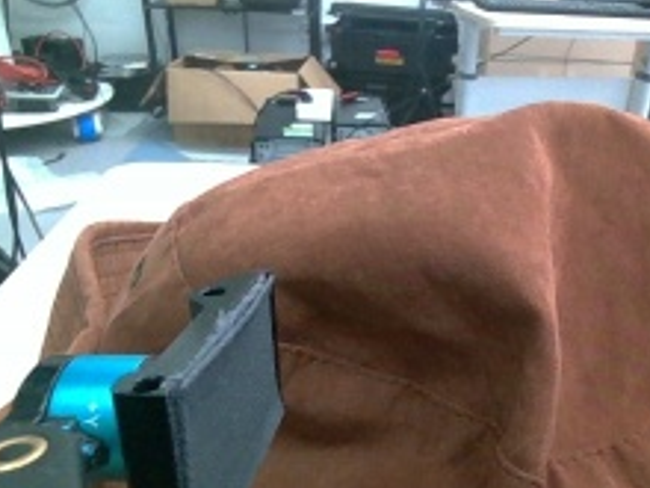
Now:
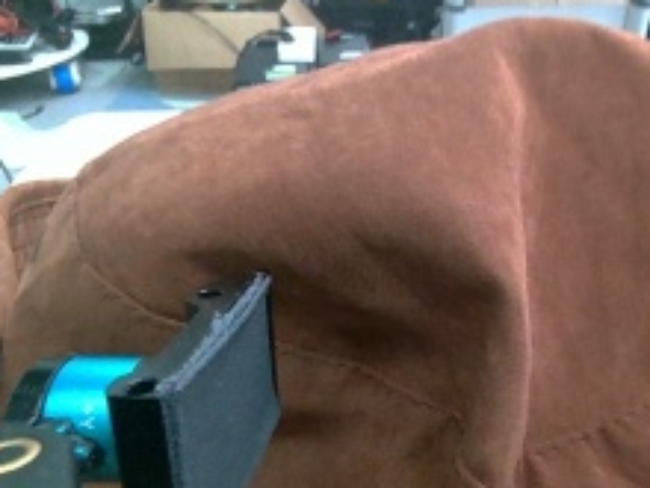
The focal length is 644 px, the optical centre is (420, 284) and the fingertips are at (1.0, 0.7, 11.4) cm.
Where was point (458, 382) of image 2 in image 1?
[497, 395]
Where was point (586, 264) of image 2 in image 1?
[601, 306]
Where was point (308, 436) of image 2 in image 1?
[360, 444]
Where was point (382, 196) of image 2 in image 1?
[444, 240]
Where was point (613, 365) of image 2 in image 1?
[623, 392]
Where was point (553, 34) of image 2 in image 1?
[577, 116]
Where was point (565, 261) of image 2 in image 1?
[584, 302]
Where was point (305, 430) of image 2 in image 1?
[358, 439]
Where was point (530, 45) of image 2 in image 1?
[558, 125]
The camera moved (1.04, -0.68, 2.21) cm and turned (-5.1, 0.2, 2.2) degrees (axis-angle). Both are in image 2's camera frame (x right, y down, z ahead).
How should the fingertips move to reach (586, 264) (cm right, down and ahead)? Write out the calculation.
Match in image 1: (601, 306)
Lens distortion: small
With the camera's turn undone = (601, 306) rotated by (5.1, -0.2, -2.2) degrees = (598, 242)
Disparity in y = 242 - 264 = -22 px
Pixels from centre = 242 - 284 = -42 px
Depth = (focal length * move down - pixels from centre * move ahead) / disparity = (644 * (-0.68) - (-42) * 2.21) / (-22) = (-437.92 - (-92.82)) / (-22) = -345.1 / (-22) = 15.7 cm
Right of the camera = (x - centre x) * depth / focal length = (586 - 420) * 15.7 / 644 = 4.0 cm
Down from the camera = (y - centre y) * depth / focal length = (264 - 284) * 15.7 / 644 = -0.5 cm
Offset = (right, down, depth) - fingertips = (4.0, -0.5, 15.7) - (1.0, 0.7, 11.4) = (3.0, -1.2, 4.3) cm
Is that point where the fingertips would close? no
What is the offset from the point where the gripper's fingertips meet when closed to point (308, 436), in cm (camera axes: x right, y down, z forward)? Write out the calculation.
Match in image 1: (360, 444)
Lens distortion: small
With the camera's turn undone = (360, 444) rotated by (5.1, -0.2, -2.2) degrees = (364, 387)
Disparity in x = 364 - 308 = 56 px
Pixels from centre = 364 - 420 = -56 px
Depth = (focal length * move right - pixels from centre * move ahead) / disparity = (644 * 1.04 - (-56) * 2.21) / 56 = (669.76 - (-123.76)) / 56 = 793.52 / 56 = 14.2 cm
Right of the camera = (x - centre x) * depth / focal length = (308 - 420) * 14.2 / 644 = -2.5 cm
Down from the camera = (y - centre y) * depth / focal length = (436 - 284) * 14.2 / 644 = 3.4 cm
Offset = (right, down, depth) - fingertips = (-2.5, 3.4, 14.2) - (1.0, 0.7, 11.4) = (-3.5, 2.7, 2.8) cm
Is that point where the fingertips would close? no
